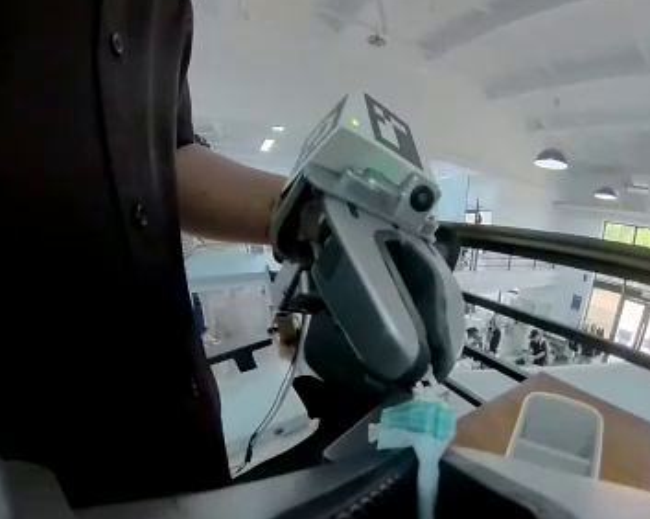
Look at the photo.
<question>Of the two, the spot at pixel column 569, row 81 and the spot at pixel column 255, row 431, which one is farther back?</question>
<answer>spot at pixel column 569, row 81</answer>
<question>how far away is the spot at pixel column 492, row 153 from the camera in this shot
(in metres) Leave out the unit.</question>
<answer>4.85</answer>
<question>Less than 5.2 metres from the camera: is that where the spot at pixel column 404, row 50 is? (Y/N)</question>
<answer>Y</answer>
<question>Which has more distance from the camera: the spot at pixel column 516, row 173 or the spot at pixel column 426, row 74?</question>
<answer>spot at pixel column 516, row 173</answer>
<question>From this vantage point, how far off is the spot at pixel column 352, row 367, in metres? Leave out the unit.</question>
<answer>0.85</answer>
